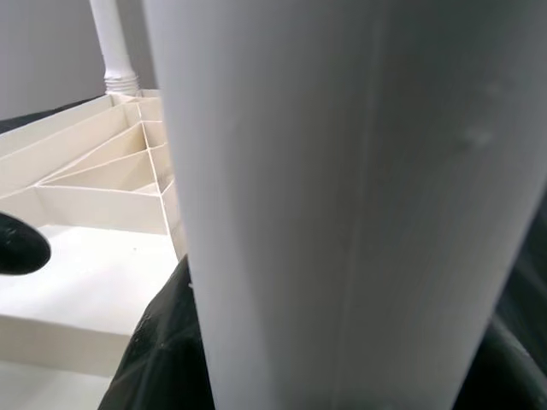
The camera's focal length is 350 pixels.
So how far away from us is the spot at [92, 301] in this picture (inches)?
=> That's 7.9 inches.
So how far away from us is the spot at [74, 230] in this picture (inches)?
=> That's 10.7 inches.
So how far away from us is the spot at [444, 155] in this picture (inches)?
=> That's 1.8 inches.
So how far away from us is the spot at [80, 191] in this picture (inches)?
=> That's 11.2 inches.
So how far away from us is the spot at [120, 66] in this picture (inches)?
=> That's 20.8 inches.
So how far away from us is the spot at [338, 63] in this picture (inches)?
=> That's 1.6 inches.
